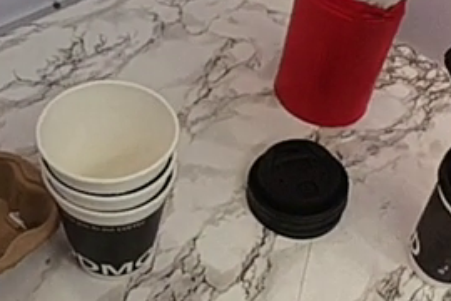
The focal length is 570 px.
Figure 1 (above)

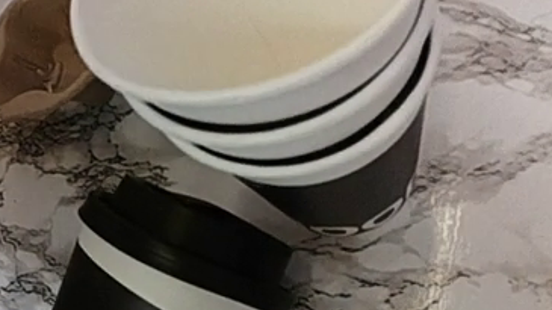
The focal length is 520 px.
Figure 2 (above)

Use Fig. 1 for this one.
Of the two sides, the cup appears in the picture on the right.
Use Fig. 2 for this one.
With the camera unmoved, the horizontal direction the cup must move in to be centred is right.
